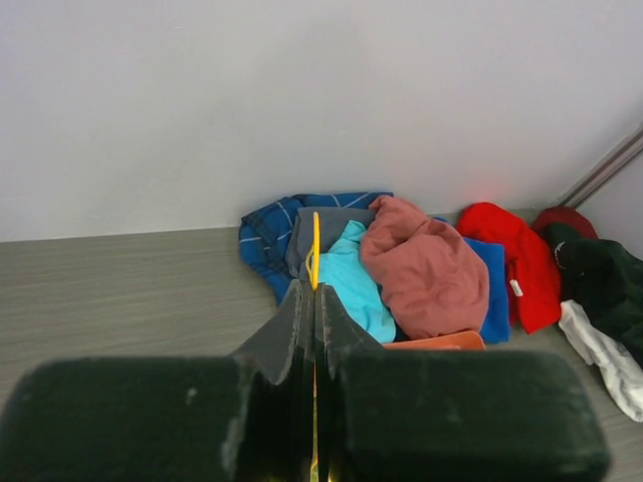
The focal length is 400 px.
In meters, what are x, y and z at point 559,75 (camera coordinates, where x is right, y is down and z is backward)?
(0.317, -0.224, -0.522)

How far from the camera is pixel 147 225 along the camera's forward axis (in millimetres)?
629

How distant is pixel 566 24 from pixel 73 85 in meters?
0.555

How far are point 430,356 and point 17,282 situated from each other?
27.49 inches

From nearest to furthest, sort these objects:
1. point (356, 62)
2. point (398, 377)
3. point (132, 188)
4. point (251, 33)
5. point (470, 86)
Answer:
point (398, 377)
point (251, 33)
point (356, 62)
point (470, 86)
point (132, 188)

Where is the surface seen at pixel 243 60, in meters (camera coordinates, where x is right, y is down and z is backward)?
(-0.084, -0.196, -0.421)

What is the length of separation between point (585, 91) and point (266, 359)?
0.663 m

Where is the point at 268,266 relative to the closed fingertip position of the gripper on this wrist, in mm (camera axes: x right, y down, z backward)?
(-77, 17, -442)

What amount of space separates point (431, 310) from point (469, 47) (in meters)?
0.345

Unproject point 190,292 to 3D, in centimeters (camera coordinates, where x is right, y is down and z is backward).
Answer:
(-20.2, 7.6, -60.3)

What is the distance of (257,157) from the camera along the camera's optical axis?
21.60 inches

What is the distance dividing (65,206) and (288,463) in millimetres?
617

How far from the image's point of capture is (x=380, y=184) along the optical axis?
655 millimetres

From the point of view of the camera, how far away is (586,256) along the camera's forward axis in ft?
1.984

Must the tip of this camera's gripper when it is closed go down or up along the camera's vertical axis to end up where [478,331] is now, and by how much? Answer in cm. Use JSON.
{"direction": "down", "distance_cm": 11.5}

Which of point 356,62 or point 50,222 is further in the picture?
point 50,222

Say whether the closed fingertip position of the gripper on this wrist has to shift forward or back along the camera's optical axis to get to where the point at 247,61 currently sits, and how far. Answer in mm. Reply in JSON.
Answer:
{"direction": "forward", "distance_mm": 274}

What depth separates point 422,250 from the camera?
0.564 metres

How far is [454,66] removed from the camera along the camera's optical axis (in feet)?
1.574

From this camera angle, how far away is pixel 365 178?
2.080ft

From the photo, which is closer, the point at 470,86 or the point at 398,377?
the point at 398,377

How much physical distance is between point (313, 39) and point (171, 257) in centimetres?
39.4

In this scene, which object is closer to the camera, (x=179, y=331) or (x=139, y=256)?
(x=179, y=331)

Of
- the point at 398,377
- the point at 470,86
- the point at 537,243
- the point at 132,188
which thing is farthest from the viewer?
the point at 537,243

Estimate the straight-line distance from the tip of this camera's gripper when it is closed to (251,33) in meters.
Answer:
0.346

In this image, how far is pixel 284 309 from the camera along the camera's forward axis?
10.8 centimetres

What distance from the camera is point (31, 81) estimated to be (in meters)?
0.396
